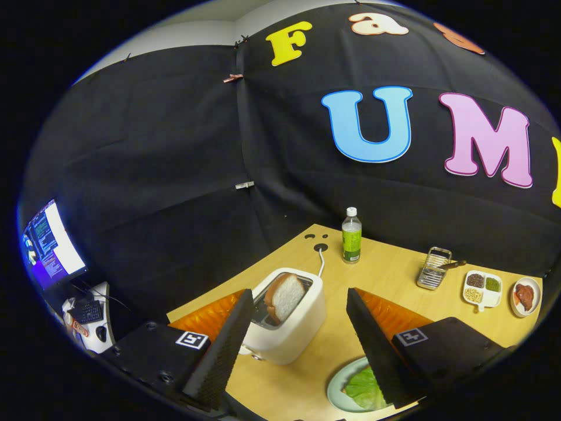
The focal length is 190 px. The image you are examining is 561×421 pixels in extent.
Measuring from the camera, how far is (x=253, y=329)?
9.38 inches

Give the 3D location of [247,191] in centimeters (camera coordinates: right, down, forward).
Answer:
(-18.4, -12.1, 104.7)

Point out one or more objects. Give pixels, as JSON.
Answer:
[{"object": "white divided dish", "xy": [482, 288]}]

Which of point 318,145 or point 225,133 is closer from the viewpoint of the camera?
point 318,145

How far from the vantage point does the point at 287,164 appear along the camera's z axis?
0.895 m

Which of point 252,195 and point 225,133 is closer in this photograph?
point 225,133

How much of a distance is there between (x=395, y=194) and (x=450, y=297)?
0.434 metres

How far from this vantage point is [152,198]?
2.312ft

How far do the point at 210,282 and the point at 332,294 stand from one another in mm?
726

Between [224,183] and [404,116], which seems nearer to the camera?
[404,116]

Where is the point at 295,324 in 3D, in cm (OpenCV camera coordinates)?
(1.8, 20.1, 24.5)

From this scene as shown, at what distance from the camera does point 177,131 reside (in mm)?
729

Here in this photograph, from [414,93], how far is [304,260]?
0.747 meters

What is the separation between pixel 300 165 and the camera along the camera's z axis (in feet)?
2.754

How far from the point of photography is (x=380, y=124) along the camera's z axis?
51.0 cm

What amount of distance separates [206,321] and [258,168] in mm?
961

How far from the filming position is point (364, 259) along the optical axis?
1.868 feet

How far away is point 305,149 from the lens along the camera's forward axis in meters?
0.782
